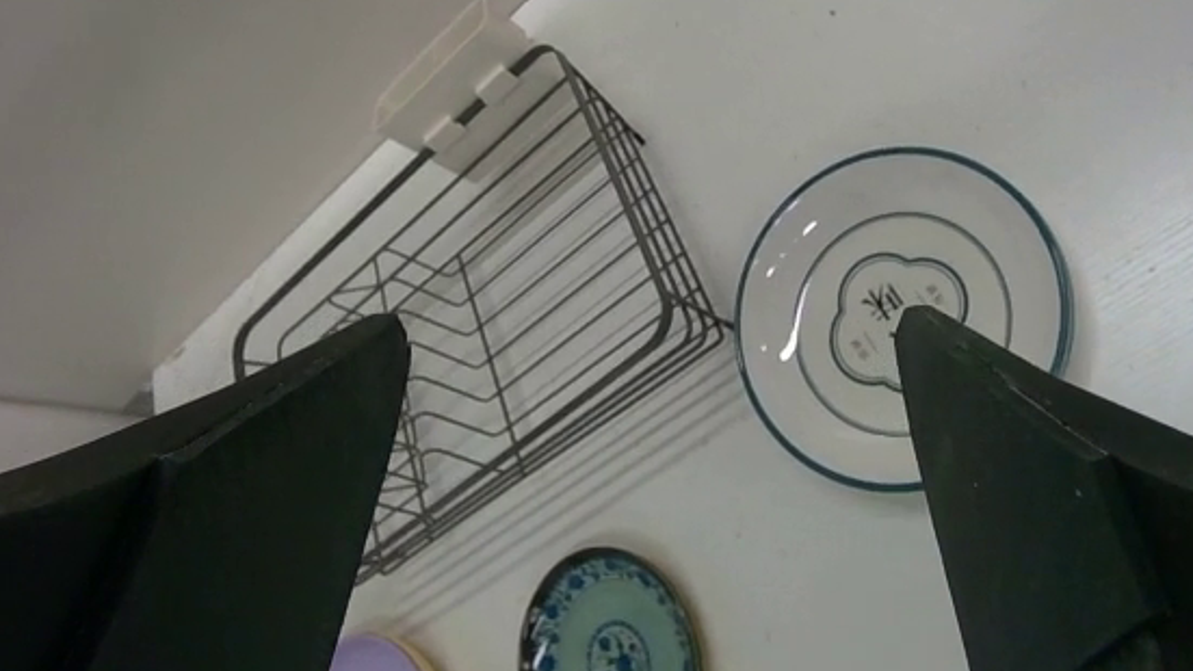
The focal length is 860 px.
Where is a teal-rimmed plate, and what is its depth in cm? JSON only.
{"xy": [895, 230], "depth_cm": 53.7}
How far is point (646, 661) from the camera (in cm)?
54.8
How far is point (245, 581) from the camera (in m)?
0.095
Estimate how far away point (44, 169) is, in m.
0.747
